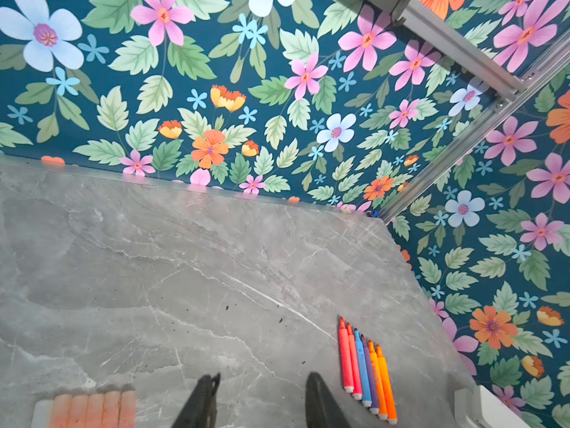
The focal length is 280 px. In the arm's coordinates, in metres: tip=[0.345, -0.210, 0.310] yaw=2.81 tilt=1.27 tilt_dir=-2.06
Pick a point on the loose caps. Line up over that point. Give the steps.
Loose caps: pixel (91, 415)
Where the gripper would land: below the picture
Error right in the picture ≈ -0.060 m
Error up in the picture ≈ 0.046 m
Picture right, in the arm's axes = (cos(yaw), sin(yaw)) = (cos(2.81), sin(2.81)) = (-0.946, 0.326)
Picture up, in the arm's axes = (-sin(yaw), cos(yaw)) = (-0.326, -0.946)
Move = error right × picture right + error up × picture up = -0.060 × (-0.946, 0.326) + 0.046 × (-0.326, -0.946) = (0.042, -0.063) m
New position = tip + move = (0.345, -0.210) + (0.042, -0.063) = (0.387, -0.273) m
Distance to move = √(0.042² + (-0.063)²) = 0.076 m
Lined up already (within 0.02 m)? 0.076 ≥ 0.02, so no
